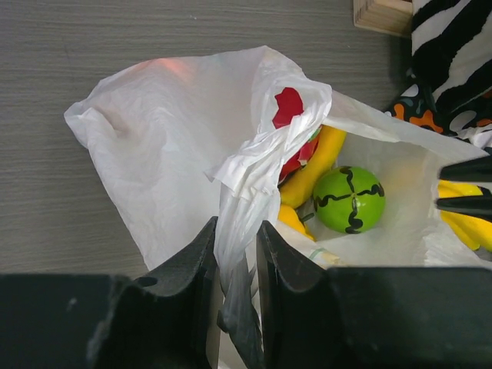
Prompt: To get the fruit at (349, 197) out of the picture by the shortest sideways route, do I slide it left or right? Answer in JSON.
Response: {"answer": "right"}

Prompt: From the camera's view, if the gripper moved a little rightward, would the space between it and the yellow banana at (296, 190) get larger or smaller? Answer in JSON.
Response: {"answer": "smaller"}

